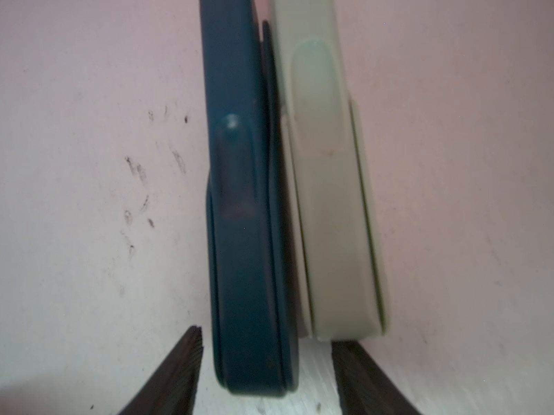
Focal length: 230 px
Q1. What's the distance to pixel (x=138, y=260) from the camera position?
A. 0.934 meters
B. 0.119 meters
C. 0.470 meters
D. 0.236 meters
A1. B

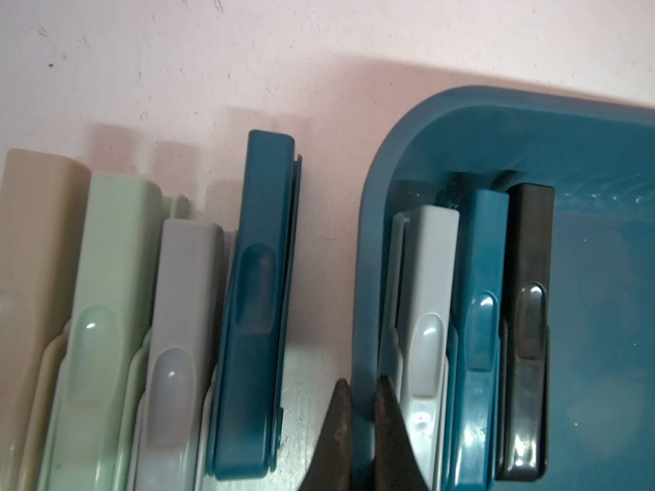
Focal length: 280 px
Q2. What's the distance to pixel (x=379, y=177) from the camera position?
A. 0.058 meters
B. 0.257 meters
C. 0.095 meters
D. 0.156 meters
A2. C

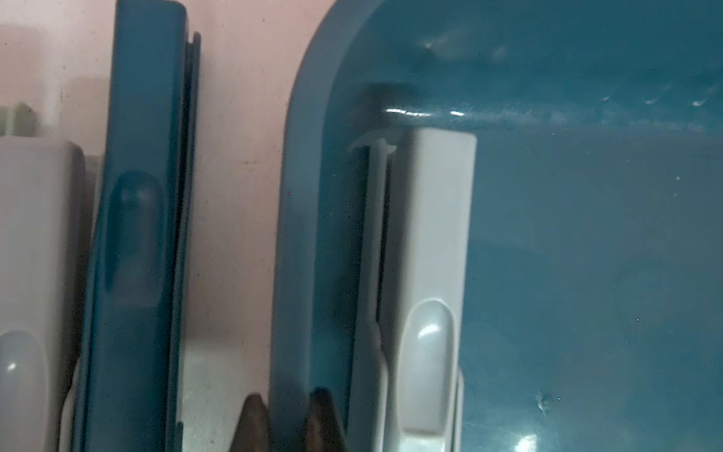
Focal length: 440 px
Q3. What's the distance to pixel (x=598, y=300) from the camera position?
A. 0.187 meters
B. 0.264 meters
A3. A

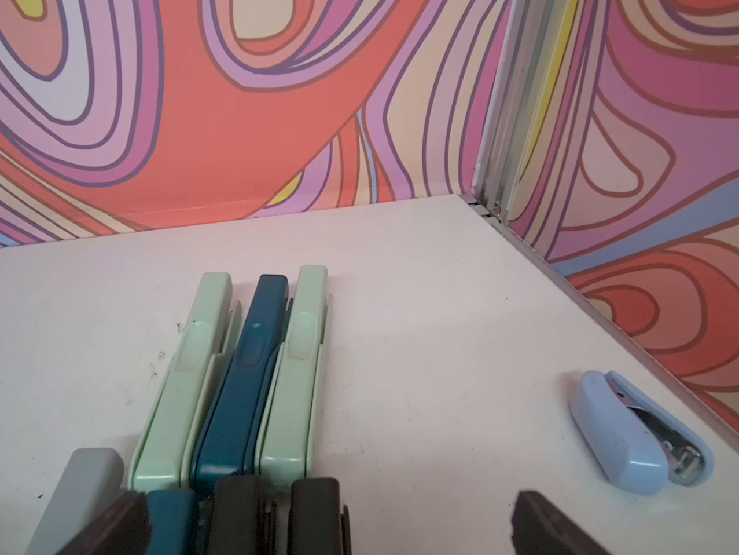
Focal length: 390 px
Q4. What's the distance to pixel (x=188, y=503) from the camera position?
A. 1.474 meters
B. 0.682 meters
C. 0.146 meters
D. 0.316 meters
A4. C

